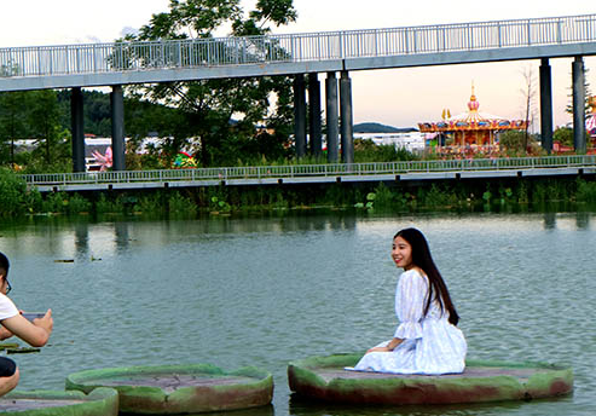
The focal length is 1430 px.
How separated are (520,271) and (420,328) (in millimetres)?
11141

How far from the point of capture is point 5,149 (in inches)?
3012

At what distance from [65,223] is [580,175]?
52.1 feet

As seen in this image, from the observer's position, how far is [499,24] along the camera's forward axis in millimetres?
48199

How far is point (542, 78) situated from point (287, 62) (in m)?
8.69

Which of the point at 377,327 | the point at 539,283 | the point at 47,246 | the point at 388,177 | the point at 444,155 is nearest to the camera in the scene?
the point at 377,327

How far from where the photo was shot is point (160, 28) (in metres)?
56.5

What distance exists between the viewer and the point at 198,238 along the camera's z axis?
3135cm

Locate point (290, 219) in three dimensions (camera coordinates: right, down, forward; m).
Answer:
(-0.20, 0.31, 38.56)

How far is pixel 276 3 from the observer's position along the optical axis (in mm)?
56113

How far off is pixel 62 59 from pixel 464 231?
73.0ft

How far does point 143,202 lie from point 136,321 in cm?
3043

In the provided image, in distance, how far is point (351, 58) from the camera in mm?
49526

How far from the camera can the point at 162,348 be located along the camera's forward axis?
1409 cm

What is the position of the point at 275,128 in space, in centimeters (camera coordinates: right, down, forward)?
(-89, -306, 5546)

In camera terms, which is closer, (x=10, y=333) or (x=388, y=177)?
(x=10, y=333)

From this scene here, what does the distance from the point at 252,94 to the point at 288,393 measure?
4463 centimetres

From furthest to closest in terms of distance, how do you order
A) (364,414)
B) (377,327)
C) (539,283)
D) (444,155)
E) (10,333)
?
(444,155) > (539,283) > (377,327) > (364,414) > (10,333)

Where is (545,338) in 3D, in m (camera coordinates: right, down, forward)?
(2.43, 1.27, 14.18)

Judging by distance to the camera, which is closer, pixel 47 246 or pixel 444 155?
pixel 47 246

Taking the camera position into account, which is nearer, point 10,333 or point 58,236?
point 10,333

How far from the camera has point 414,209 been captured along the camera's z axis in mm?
42911

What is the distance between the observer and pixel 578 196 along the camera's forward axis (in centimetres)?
4397
